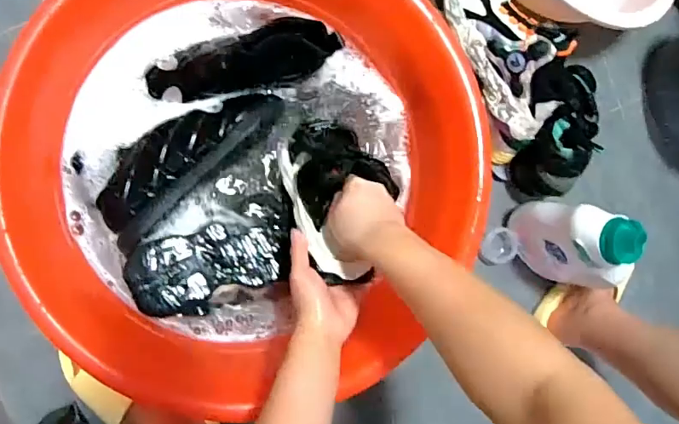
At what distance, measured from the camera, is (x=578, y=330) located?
65.6 centimetres

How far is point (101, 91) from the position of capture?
56.2 cm

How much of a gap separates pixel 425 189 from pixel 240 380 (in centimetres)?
29.8

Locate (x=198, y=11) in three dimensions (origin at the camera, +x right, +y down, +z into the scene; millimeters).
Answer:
(-168, -243, 586)

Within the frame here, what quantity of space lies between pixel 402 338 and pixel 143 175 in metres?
0.34

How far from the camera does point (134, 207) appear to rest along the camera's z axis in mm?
569

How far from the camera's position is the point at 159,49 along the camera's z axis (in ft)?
1.89

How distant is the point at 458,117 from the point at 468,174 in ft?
0.20

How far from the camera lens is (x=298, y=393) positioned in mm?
453

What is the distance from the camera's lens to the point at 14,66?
1.480ft

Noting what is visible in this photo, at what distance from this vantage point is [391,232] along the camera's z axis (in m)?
0.48

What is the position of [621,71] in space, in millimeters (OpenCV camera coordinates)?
(496, -232, 797)

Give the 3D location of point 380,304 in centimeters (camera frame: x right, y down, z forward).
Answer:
(4.6, 10.1, 56.5)

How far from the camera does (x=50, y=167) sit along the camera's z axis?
1.767 feet

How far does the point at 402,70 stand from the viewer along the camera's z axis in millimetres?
593

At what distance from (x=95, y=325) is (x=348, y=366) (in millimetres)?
278
